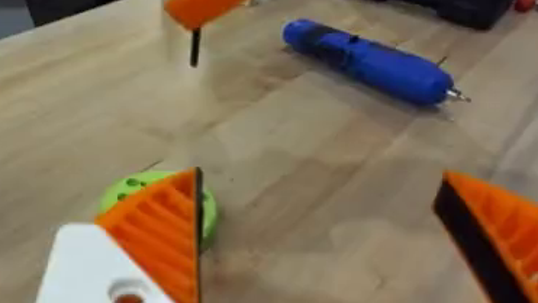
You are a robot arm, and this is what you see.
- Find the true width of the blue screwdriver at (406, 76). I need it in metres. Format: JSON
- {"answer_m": 0.044}
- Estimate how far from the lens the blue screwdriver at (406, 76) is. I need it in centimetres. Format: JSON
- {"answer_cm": 55.1}
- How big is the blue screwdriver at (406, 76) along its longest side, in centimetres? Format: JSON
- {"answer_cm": 22.3}
